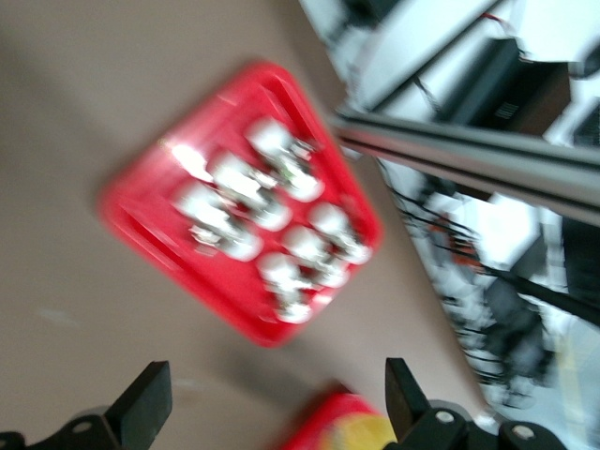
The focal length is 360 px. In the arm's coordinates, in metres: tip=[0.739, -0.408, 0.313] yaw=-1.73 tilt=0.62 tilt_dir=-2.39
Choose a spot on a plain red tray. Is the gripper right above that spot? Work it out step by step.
Plain red tray: pixel (138, 211)
Going straight down, the gripper lands at: (160, 184)
Offset right in the image ≈ -0.028 m
Offset up in the image ≈ -0.026 m
Image right, in the arm's axes = (cos(yaw), sin(yaw)) = (cos(-1.73), sin(-1.73)) = (-0.159, -0.987)
Image up, in the arm's axes = (-sin(yaw), cos(yaw)) = (0.987, -0.159)
Move = offset right * image right + offset up * image up = -0.028 * (-0.159, -0.987) + (-0.026) * (0.987, -0.159) = (-0.021, 0.032) m
New position = tip + move = (0.739, -0.408) + (-0.021, 0.032) = (0.718, -0.376) m
Distance to move = sqrt((-0.021)^2 + 0.032^2) = 0.038 m
Lined up (within 0.02 m)? 0.038 >= 0.02, so no
